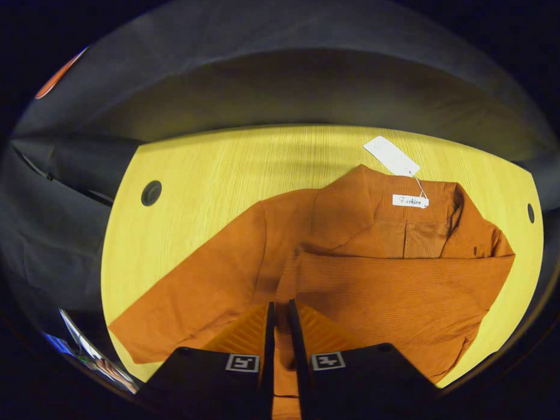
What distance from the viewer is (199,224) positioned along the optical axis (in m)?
0.264

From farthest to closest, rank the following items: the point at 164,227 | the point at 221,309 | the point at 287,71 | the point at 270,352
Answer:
the point at 164,227 → the point at 221,309 → the point at 287,71 → the point at 270,352

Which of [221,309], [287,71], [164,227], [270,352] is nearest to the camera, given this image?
[270,352]

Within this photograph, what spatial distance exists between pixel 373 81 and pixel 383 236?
0.690ft

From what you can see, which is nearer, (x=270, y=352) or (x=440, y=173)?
(x=270, y=352)

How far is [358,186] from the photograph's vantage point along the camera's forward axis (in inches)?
8.42

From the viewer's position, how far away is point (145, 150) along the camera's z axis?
1.165 feet

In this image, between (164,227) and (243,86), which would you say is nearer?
(243,86)

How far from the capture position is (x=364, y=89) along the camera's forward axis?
0.176 m

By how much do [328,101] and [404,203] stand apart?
0.599ft

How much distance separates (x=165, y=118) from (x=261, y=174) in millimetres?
200

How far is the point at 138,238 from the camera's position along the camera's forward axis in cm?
28.1

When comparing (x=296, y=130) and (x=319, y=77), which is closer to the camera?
(x=319, y=77)

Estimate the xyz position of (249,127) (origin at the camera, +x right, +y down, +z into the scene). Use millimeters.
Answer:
(-53, -162, 304)

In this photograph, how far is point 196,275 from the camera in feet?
0.760

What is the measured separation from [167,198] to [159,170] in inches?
3.34

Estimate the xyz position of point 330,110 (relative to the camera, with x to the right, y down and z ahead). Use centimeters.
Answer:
(7.2, -16.3, 23.8)

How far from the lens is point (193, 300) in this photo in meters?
0.221

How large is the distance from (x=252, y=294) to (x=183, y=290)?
106mm

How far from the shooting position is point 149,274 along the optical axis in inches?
9.97

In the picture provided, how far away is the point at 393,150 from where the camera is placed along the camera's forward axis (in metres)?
0.249

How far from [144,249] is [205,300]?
0.522ft

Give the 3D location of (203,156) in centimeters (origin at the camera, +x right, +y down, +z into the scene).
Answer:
(-13.1, -10.5, 30.5)
